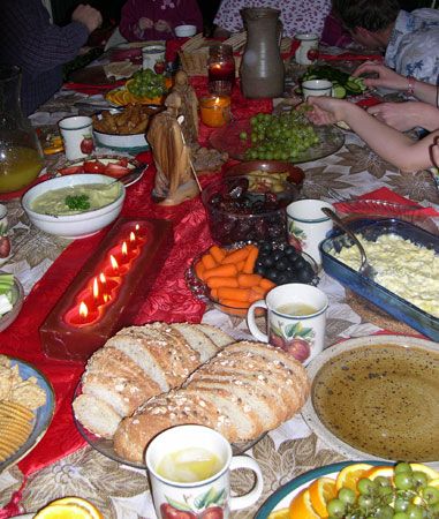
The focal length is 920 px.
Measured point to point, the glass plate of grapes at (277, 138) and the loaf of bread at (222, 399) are 0.88 meters apart.
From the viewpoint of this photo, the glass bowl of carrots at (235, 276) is 1.45 meters away.
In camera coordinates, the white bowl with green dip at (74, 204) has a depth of 1.62 meters.
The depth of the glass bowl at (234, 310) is 1.40 meters.
